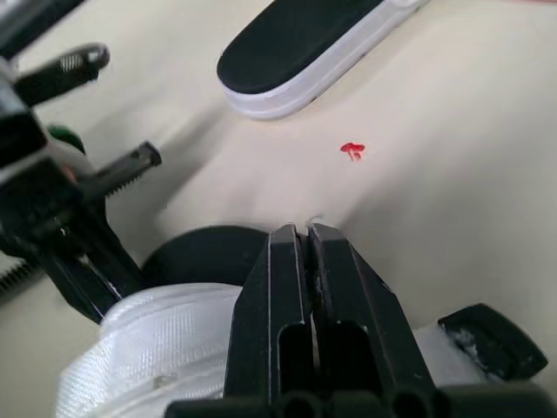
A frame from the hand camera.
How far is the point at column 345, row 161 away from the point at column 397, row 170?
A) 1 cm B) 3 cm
B) 3 cm
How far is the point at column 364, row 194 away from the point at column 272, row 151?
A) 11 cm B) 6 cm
B) 6 cm
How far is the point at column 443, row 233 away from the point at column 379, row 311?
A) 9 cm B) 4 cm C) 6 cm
A) 9 cm
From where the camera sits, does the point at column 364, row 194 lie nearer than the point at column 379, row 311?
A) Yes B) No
B) No
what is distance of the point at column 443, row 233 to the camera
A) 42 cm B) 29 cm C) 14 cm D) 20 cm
C) 14 cm
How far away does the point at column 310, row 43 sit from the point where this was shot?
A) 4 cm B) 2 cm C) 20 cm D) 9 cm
C) 20 cm
